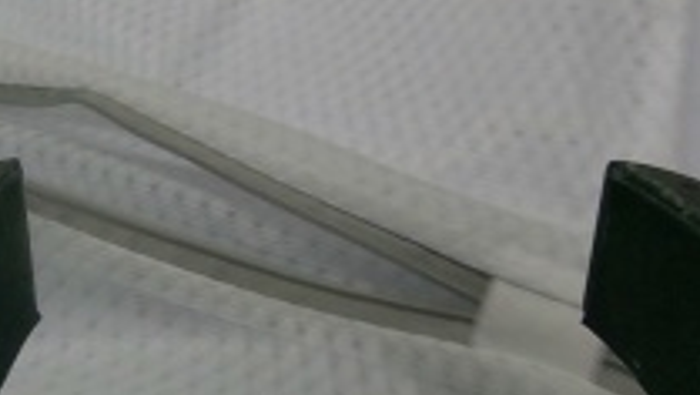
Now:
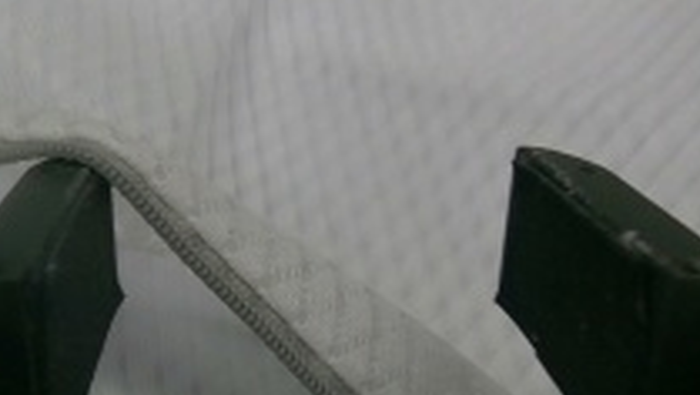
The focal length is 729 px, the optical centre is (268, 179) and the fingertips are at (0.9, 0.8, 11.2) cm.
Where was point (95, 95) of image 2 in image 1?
[137, 32]
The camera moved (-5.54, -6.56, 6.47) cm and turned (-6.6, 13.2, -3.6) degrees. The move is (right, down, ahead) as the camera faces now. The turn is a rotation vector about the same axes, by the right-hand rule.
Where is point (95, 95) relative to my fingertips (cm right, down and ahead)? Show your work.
In image 1: (137, 32)
Lens distortion: small
Without the rotation = (137, 32) rotated by (6.6, -13.2, 3.6) degrees = (-41, -87)
Parallax in y = -87 − 95 = -182 px
Pixels from centre = -87 − 179 = -266 px
Depth = (focal length × move down − pixels from centre × move ahead) ÷ parallax = (729 × (-6.56) − (-266) × 6.47) ÷ (-182) = (-4782.24 − (-1721.02)) ÷ (-182) = -3061.22 ÷ (-182) = 16.8 cm
Right of the camera = (x − centre x) × depth ÷ focal length = (95 − 268) × 16.8 ÷ 729 = -4.0 cm
Down from the camera = (y − centre y) × depth ÷ focal length = (95 − 179) × 16.8 ÷ 729 = -1.9 cm
Offset = (right, down, depth) − fingertips = (-4.0, -1.9, 16.8) − (0.9, 0.8, 11.2) = (-4.9, -2.7, 5.6) cm
Between the fingers? no
